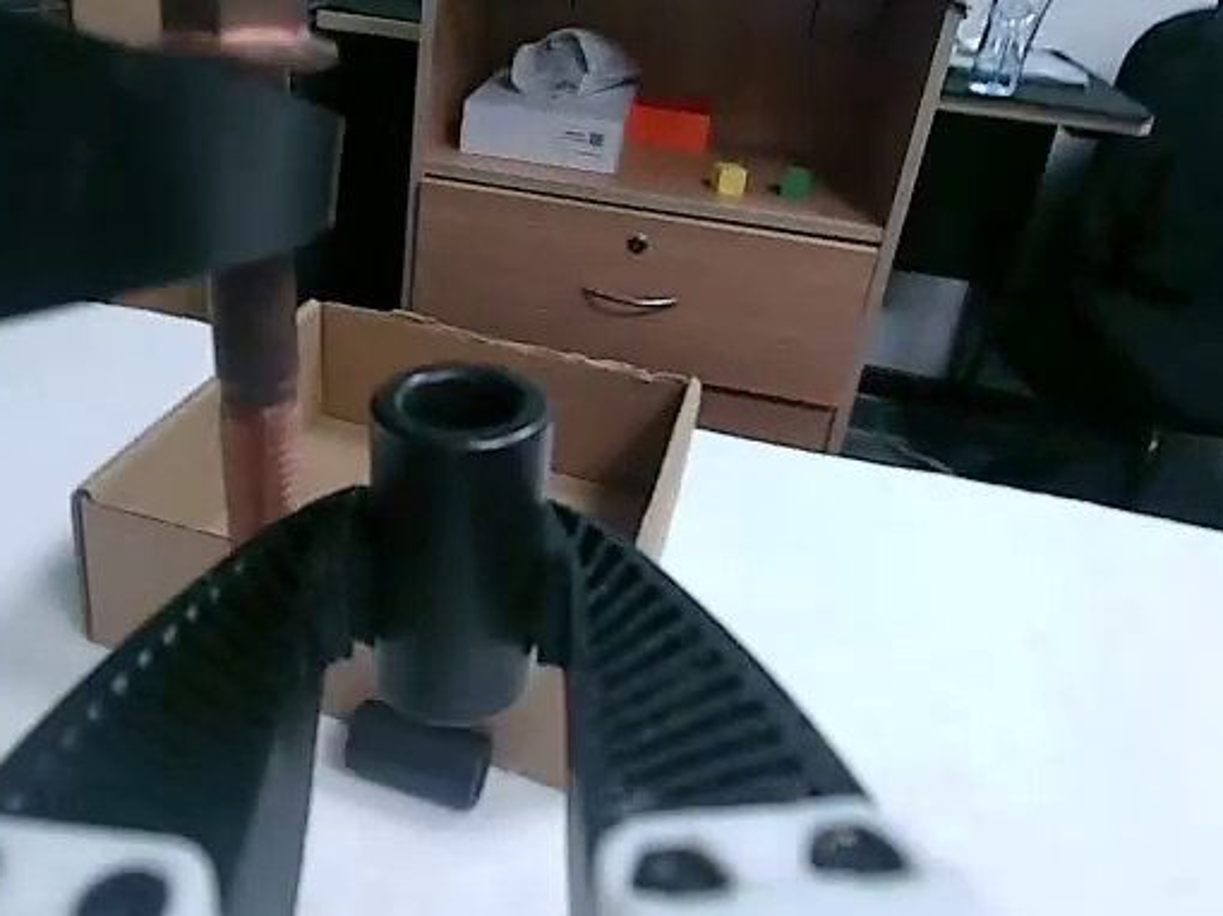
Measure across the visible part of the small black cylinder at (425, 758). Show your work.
Actual size: about 4.2 cm
Endpoints: (346, 737), (485, 774)
Size in pixels = sqrt((485 - 346)^2 + (774 - 737)^2) = 144 px
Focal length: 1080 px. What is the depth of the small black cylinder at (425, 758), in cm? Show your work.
Distance = focal length * actual size / size in pixels = 1080 * 4.2 / 144 = 31.5 cm
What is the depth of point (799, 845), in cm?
7.7
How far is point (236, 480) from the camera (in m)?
0.142
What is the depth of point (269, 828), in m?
0.087
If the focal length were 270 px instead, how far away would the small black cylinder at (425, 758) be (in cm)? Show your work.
Distance = focal length * actual size / size in pixels = 270 * 4.2 / 144 = 7.9 cm
